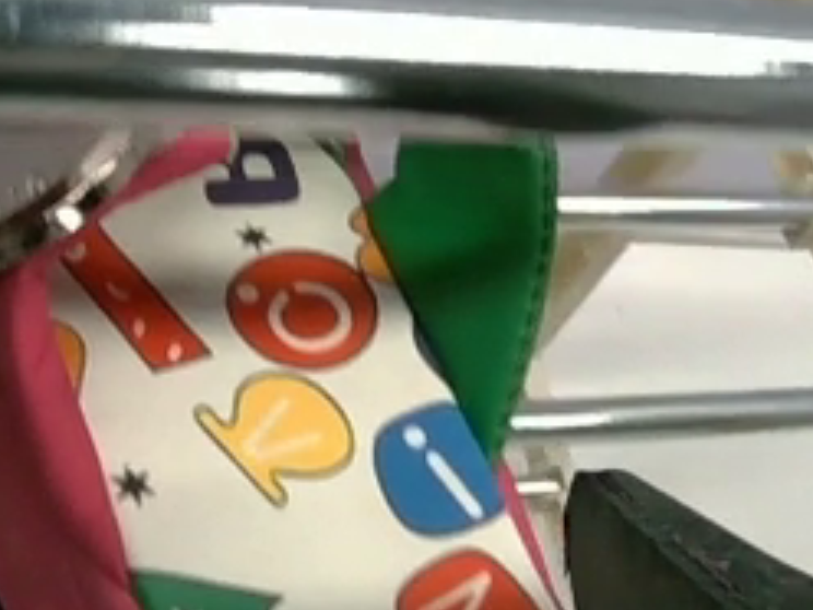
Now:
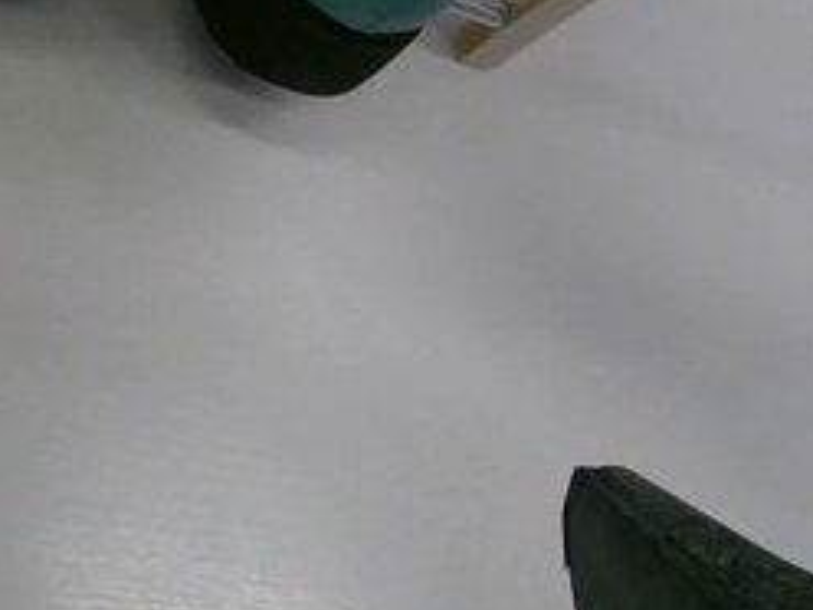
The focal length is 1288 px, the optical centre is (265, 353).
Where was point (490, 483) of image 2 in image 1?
out of view
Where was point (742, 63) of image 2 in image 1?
out of view
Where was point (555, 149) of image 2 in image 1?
out of view
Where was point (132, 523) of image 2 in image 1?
out of view
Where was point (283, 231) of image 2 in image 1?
out of view
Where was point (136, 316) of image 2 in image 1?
out of view
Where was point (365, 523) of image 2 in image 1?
out of view
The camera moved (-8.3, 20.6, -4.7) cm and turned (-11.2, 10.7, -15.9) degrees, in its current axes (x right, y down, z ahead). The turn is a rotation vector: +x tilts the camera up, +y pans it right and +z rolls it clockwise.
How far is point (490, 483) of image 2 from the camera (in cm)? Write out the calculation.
In image 1: out of view, so can't triangulate
Estimated depth ≈ 45.6 cm
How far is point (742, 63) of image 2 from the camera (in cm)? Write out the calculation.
In image 1: out of view, so can't triangulate
Estimated depth ≈ 60.9 cm
